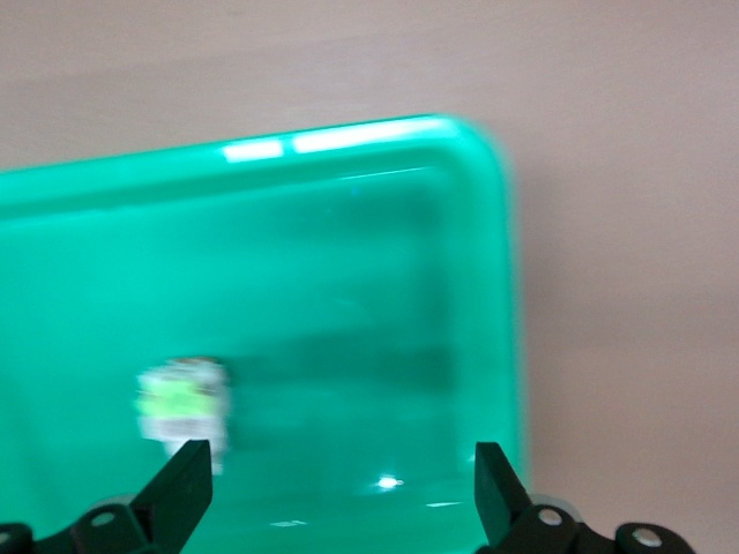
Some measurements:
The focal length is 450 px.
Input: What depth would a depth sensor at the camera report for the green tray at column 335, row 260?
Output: 24.5 cm
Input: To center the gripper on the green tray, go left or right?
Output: left
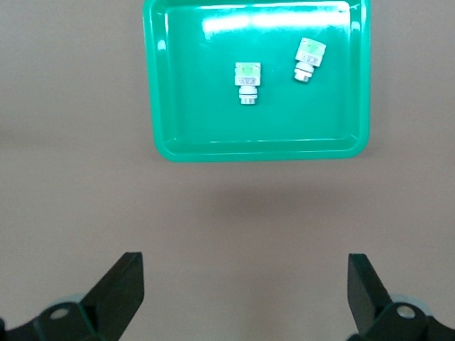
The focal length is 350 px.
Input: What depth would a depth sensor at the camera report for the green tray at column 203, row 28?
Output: 53.6 cm
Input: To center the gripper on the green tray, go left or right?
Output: left
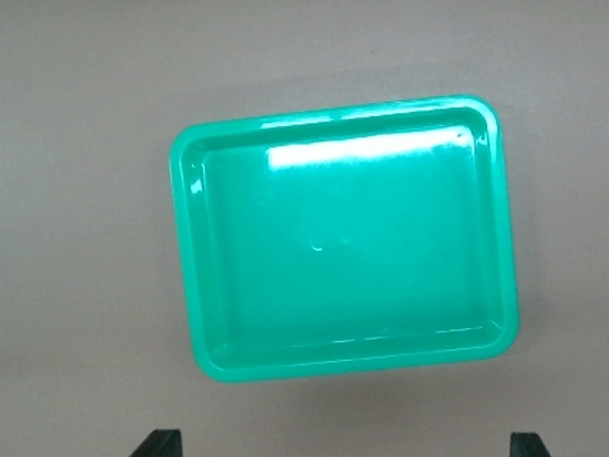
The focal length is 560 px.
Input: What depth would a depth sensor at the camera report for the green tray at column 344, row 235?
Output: 58.3 cm
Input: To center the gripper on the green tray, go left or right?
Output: left
